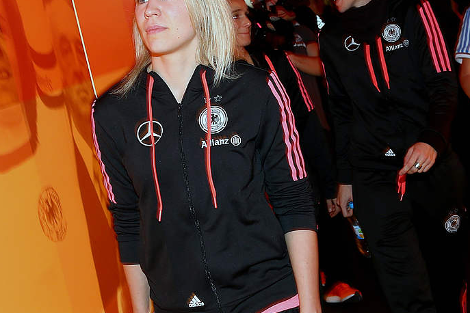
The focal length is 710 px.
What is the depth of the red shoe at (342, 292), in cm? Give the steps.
Edge pixels: (323, 298), (361, 293)
Physical size across the line of sight ≈ 22.6 cm
Size in pixels = √((361 - 323)² + (298 - 293)²) = 38 px
Distance = focal length · physical size / size in pixels = 710 · 22.6 / 38 = 422.3 cm
